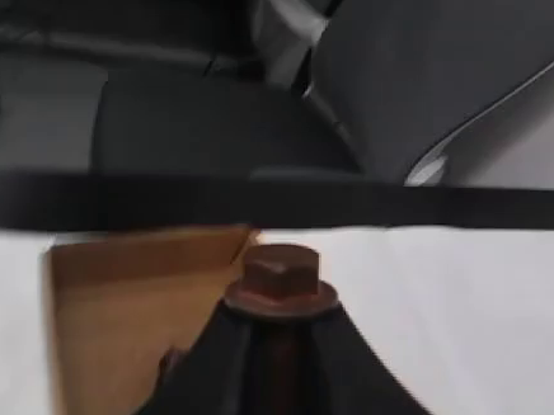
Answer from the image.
[INFO] the office chair @ [499, 26] depth: 0.830 m
[INFO] depth at point [76, 262]: 0.437 m
[INFO] depth gap point [83, 103] vs point [262, 88]: 0.439 m
[INFO] point [203, 12] depth: 2.166 m
[INFO] est. distance point [83, 103] to point [469, 283]: 1.349 m
[INFO] farther item, point [527, 163] vs point [482, 371]: point [527, 163]
